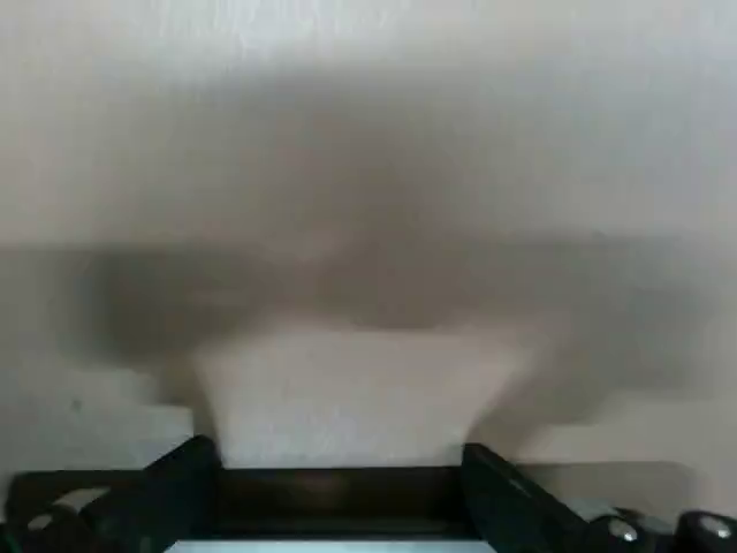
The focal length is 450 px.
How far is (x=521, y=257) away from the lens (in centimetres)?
11.0

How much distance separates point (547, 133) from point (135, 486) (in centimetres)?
12.4

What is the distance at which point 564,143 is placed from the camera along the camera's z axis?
0.103m

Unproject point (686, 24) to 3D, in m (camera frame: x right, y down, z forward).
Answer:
(0.068, -0.055, 0.095)

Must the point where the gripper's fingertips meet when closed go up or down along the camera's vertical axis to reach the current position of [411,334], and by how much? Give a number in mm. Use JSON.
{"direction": "up", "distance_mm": 37}

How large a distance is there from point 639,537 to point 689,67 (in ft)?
0.326

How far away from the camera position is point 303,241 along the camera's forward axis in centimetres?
11.4

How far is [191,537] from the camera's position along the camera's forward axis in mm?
124

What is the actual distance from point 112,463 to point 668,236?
0.551ft

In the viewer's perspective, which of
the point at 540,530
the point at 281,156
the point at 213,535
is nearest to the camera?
the point at 540,530

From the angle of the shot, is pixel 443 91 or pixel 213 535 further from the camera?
pixel 213 535

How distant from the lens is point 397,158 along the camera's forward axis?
0.106 m

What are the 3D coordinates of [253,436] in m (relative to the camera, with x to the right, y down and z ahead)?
(-0.034, 0.045, 0.130)

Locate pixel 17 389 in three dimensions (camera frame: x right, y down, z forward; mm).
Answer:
(-103, 31, 129)

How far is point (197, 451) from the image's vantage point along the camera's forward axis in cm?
12.6

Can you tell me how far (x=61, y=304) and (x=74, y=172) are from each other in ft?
0.119

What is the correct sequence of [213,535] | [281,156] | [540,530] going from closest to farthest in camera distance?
1. [540,530]
2. [281,156]
3. [213,535]

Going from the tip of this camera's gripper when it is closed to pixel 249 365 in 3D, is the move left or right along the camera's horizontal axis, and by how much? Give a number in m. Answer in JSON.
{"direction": "left", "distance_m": 0.025}

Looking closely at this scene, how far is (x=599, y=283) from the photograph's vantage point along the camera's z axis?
0.111 metres

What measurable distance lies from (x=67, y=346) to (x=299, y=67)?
3.89 inches

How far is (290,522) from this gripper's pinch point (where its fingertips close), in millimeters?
35

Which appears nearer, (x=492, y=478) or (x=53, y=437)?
(x=492, y=478)

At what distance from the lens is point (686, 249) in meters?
0.108

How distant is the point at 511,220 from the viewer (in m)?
0.108

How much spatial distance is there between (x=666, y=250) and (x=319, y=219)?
8.5cm

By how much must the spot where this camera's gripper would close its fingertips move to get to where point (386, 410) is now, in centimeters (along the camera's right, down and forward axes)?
(1.3, -1.5, -3.0)

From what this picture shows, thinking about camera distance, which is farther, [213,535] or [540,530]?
[213,535]
